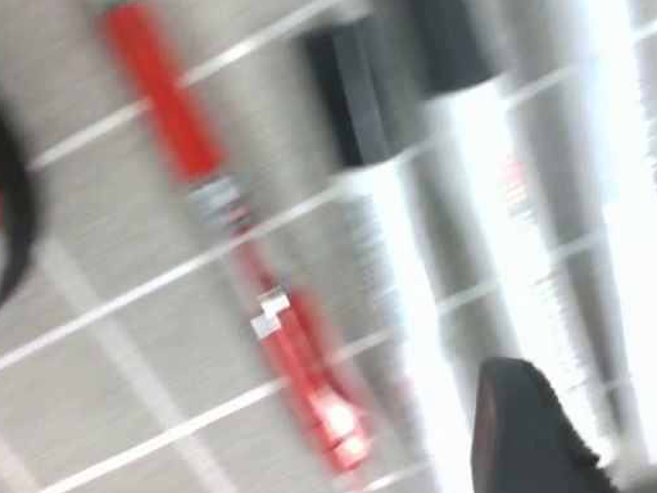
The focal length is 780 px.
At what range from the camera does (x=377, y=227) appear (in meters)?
0.174

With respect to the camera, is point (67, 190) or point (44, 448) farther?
point (44, 448)

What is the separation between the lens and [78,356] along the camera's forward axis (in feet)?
0.661

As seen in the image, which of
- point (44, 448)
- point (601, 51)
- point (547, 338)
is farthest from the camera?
point (44, 448)

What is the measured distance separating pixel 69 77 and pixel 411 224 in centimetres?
8.5

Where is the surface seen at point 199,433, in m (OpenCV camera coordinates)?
(-0.034, 0.050, 0.208)

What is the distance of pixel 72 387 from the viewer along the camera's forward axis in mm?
205

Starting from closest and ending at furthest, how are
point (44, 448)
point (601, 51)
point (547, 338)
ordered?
1. point (601, 51)
2. point (547, 338)
3. point (44, 448)

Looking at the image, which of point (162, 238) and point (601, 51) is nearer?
point (601, 51)

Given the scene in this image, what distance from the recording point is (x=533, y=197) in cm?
18.5

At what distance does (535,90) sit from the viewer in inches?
7.00

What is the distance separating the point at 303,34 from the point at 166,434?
11.0 cm

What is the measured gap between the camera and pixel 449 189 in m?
0.186

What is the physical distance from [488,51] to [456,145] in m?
0.021

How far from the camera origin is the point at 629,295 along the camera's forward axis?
186 mm

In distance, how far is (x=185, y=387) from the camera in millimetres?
204

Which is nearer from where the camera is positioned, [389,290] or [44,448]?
[389,290]

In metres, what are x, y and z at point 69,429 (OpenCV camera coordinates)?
(-0.069, 0.049, 0.209)

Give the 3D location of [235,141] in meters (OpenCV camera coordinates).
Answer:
(-0.022, -0.025, 0.183)

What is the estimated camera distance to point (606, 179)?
0.177 m

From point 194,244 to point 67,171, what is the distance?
0.034 m

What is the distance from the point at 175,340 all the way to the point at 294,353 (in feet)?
0.108

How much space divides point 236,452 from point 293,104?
0.095m
